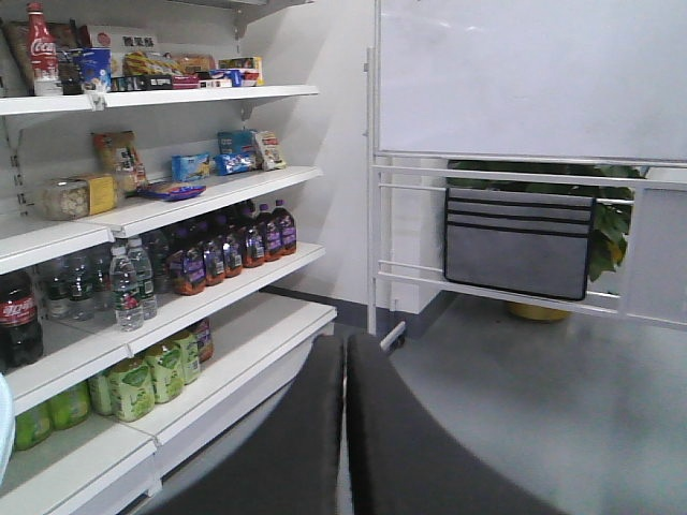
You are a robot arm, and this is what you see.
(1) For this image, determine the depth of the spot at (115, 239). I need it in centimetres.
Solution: I'd estimate 131.1 centimetres.
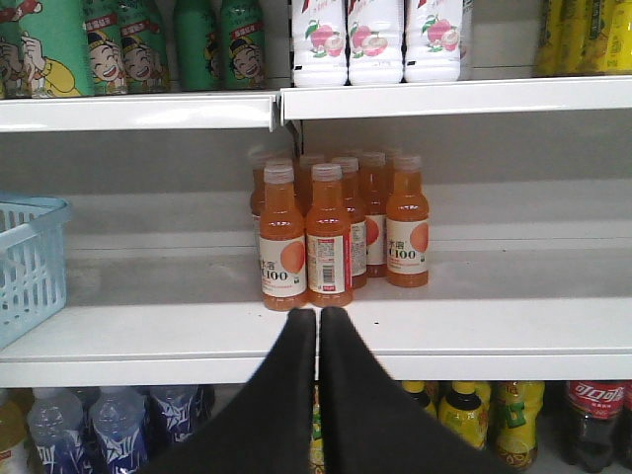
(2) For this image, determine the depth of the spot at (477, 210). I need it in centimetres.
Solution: I'd estimate 86.3 centimetres.
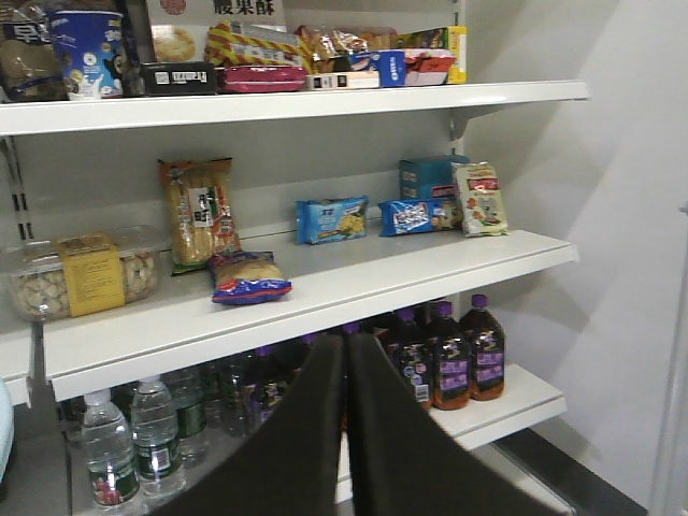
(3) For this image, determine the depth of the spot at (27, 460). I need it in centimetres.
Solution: I'd estimate 91.6 centimetres.
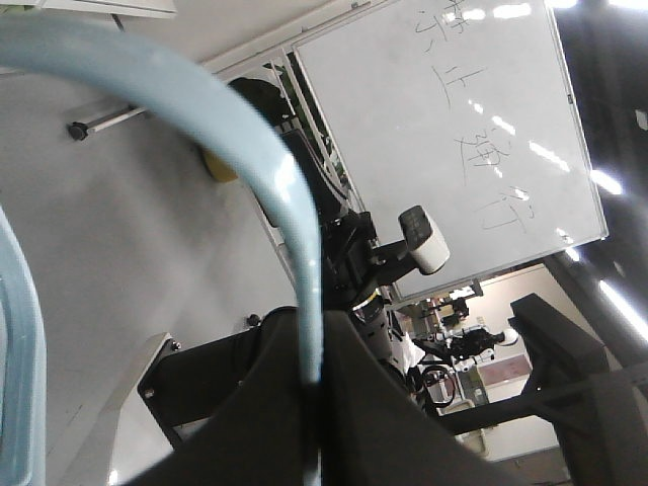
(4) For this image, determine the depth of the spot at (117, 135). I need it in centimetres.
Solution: I'd estimate 202.2 centimetres.
